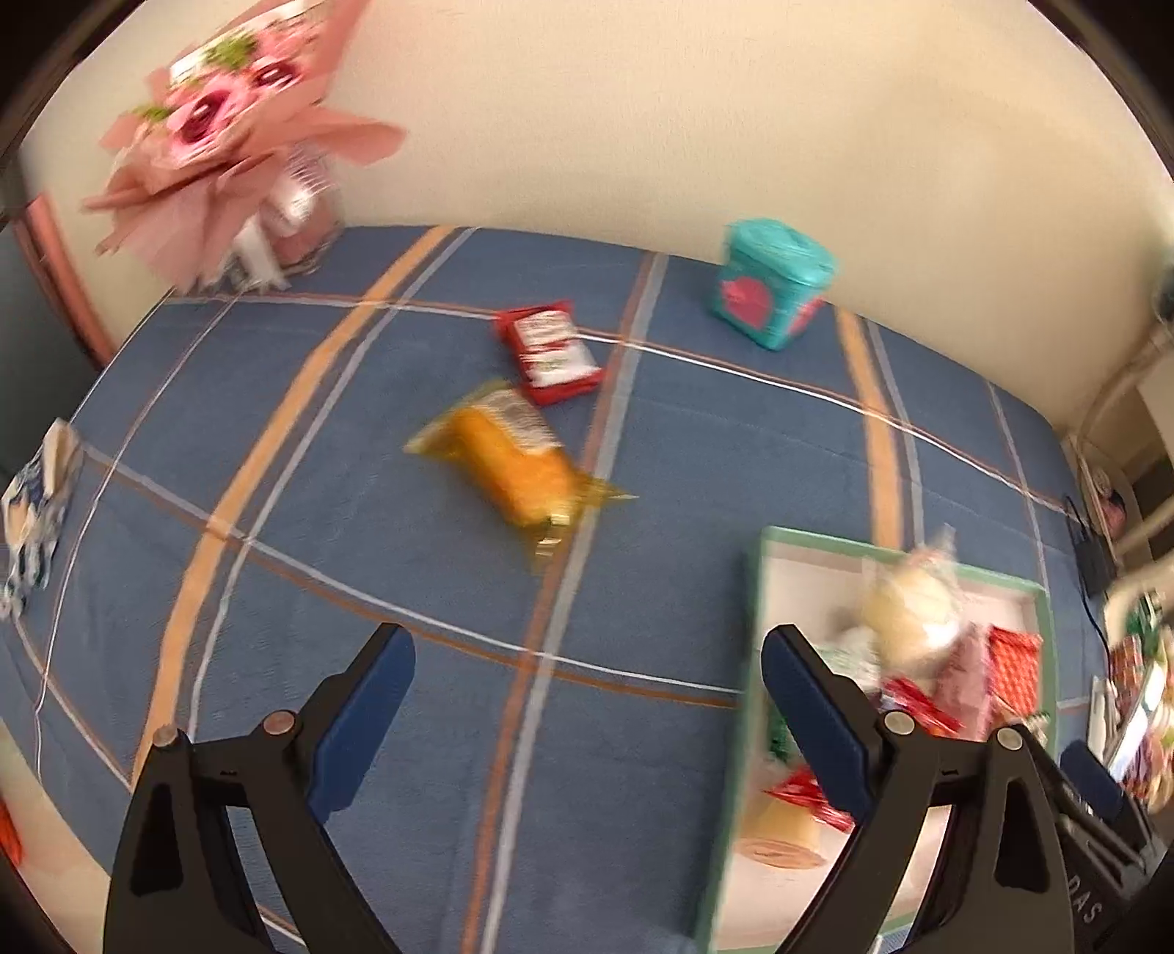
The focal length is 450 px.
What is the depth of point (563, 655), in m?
0.22
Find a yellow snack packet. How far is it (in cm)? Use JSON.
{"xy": [495, 432], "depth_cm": 23.0}
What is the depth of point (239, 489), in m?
0.25
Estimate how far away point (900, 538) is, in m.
0.26
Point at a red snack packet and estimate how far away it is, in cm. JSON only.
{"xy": [556, 365], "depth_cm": 27.6}
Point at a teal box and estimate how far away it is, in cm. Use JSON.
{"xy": [776, 273], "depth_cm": 28.1}
